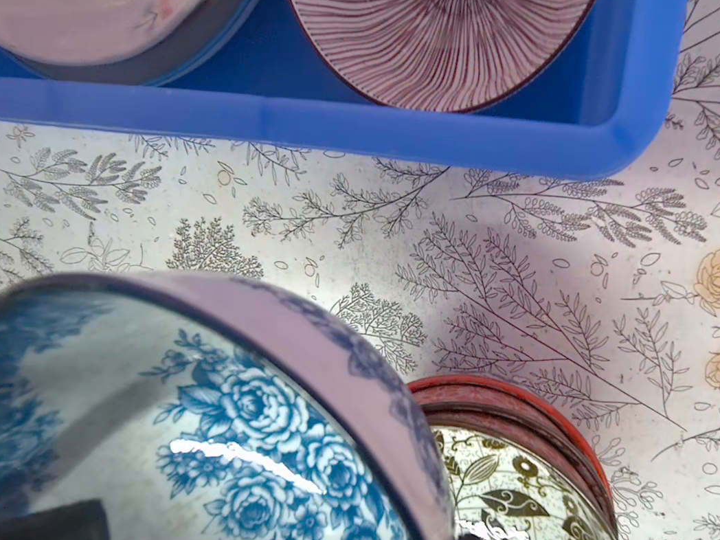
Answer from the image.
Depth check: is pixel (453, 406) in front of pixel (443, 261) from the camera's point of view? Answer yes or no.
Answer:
Yes.
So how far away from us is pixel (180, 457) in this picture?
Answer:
Pixel (180, 457) sits about 5.7 in away.
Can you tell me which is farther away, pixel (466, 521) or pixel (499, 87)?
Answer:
My answer is pixel (466, 521).
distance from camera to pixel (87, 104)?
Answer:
Around 6.5 in.
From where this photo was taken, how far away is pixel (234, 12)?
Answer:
Roughly 8.6 in.
